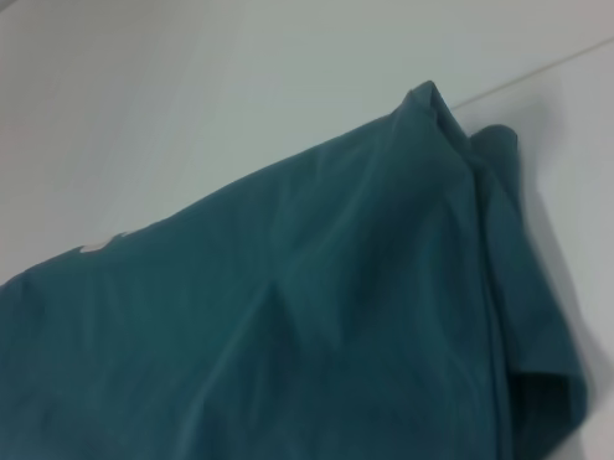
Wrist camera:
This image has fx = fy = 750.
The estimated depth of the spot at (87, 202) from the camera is 56.7 cm.
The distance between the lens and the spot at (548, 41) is 37.5 cm.
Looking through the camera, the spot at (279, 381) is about 33.5 cm away.
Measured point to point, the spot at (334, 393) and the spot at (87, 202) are 32.3 cm apart.
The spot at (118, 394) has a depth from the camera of 40.2 cm.
